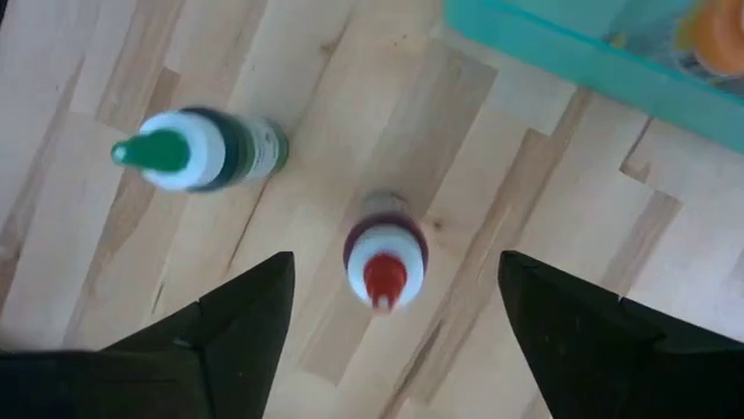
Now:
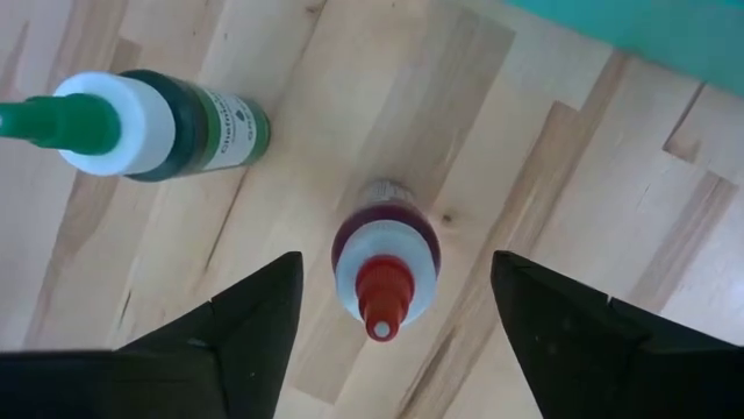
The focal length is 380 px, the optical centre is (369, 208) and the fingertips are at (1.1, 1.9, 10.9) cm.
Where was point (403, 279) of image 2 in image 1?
[400, 274]
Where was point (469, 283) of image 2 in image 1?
[455, 281]
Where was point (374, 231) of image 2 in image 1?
[377, 234]
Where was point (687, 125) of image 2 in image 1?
[639, 151]
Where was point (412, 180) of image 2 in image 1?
[408, 193]
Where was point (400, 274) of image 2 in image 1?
[397, 269]
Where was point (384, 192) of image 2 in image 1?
[384, 202]
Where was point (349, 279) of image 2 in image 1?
[358, 271]
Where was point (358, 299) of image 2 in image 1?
[366, 286]
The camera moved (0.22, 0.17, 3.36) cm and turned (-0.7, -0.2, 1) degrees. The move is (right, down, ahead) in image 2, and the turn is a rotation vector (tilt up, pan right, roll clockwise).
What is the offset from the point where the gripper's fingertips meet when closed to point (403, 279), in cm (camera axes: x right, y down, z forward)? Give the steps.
Same point in image 1: (400, 274)
Lens distortion: small, but the shift is too small to rely on once the turn is undone
Depth ≈ 9.2 cm
Right of the camera = (x - centre x) · depth / focal length = (403 - 369) · 9.2 / 380 = 0.8 cm
Down from the camera = (y - centre y) · depth / focal length = (279 - 208) · 9.2 / 380 = 1.7 cm
From the fingertips = (right, down, depth) - fingertips = (0.8, 1.7, 9.2) - (1.1, 1.9, 10.9) = (-0.3, -0.2, -1.7) cm
If I closed now, would that point be between the fingertips? yes
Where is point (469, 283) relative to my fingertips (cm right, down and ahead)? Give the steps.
Same point in image 1: (455, 281)
Lens distortion: small, but the shift is too small to rely on once the turn is undone
Depth ≈ 19.7 cm
Right of the camera = (x - centre x) · depth / focal length = (469 - 369) · 19.7 / 380 = 5.2 cm
Down from the camera = (y - centre y) · depth / focal length = (283 - 208) · 19.7 / 380 = 3.9 cm
From the fingertips = (right, down, depth) - fingertips = (5.2, 3.9, 19.7) - (1.1, 1.9, 10.9) = (4.1, 2.0, 8.8) cm
If I closed now, would that point be between the fingertips? no
